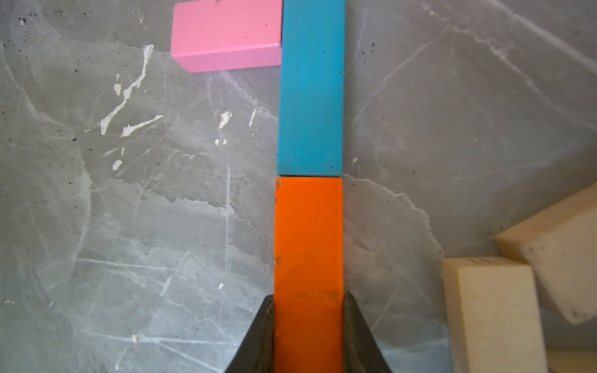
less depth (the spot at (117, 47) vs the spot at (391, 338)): spot at (391, 338)
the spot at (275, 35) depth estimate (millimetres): 98
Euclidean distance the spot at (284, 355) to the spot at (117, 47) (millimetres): 192
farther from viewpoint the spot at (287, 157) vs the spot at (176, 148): spot at (176, 148)
